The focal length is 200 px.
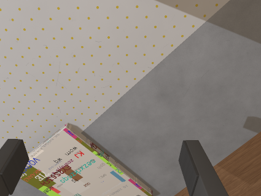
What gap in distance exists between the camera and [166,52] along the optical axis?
0.841 feet

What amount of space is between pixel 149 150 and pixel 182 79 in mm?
132

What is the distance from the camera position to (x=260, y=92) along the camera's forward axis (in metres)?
0.292

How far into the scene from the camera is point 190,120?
311mm

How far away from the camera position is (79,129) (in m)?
0.309

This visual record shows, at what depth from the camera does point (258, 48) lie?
0.855 ft

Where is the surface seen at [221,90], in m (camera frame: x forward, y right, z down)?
(0.288, 0.125, -0.010)

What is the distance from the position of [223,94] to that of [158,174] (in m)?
0.180

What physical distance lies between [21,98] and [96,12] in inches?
6.23

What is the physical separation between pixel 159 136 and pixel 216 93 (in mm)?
104

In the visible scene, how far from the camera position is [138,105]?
29.4cm

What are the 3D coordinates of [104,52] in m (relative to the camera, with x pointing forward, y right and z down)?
(0.251, -0.033, -0.057)

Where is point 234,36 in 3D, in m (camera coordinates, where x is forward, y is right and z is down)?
(0.252, 0.123, -0.073)

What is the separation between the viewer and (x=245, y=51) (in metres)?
0.262

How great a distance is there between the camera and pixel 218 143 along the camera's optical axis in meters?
0.337

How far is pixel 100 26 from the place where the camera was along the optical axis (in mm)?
236
